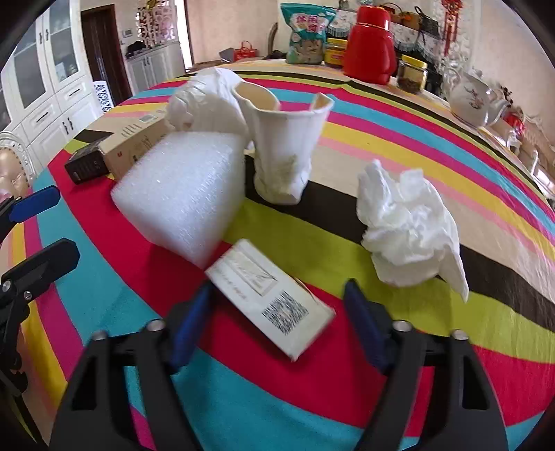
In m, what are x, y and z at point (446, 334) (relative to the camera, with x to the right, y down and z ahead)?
(0.107, 0.067, 0.093)

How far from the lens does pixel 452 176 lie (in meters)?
0.19

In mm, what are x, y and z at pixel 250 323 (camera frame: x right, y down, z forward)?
(-15, 51, 107)

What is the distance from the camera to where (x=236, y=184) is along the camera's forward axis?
120mm

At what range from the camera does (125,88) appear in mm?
2002

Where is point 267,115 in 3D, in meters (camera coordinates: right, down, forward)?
(-0.006, -0.053, 0.090)

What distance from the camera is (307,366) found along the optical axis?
0.09m

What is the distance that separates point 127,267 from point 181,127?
105 millimetres

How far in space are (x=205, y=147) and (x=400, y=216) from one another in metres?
0.11

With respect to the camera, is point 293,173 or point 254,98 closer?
point 254,98

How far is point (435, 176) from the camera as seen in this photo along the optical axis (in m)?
0.19

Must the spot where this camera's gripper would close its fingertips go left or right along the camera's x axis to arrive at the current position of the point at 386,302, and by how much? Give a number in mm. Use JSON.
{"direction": "right", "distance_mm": 63}

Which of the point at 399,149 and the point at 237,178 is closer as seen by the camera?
the point at 237,178

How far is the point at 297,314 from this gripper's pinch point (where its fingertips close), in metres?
0.04

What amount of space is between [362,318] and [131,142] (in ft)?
0.74

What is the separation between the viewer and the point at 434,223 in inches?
4.01

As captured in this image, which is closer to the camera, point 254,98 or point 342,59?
point 254,98

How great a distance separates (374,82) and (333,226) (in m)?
0.50

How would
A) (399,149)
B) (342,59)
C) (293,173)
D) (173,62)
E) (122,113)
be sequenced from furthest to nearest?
(173,62), (342,59), (122,113), (399,149), (293,173)

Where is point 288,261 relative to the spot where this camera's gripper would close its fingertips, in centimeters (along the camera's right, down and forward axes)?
(0.4, -1.7, 0.2)

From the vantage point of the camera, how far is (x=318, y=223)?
14.8 cm

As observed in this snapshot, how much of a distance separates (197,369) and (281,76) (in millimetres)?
542

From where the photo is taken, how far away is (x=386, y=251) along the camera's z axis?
0.11 meters

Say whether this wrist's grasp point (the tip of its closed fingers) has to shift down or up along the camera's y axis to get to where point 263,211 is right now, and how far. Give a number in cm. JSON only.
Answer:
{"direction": "up", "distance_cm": 4.9}

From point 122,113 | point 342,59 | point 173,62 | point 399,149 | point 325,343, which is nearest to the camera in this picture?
point 325,343

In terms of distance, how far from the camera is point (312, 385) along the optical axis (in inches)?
3.36

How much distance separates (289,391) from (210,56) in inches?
174.23
